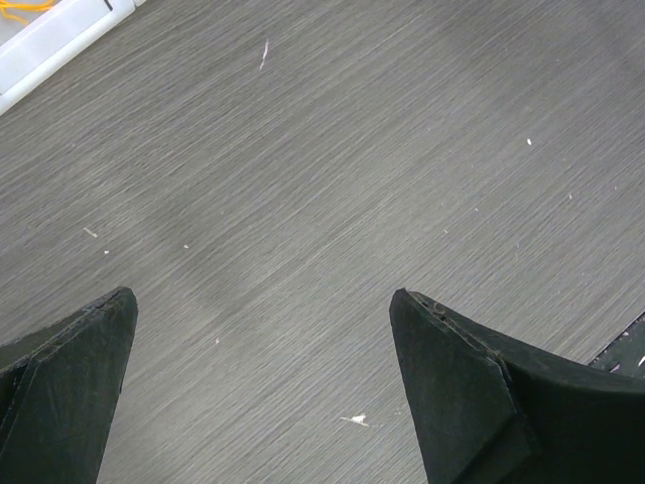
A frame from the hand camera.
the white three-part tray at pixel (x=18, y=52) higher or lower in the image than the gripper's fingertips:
Higher
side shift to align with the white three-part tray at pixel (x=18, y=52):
Left: 15.7 centimetres
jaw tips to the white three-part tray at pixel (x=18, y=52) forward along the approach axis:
18.0 centimetres
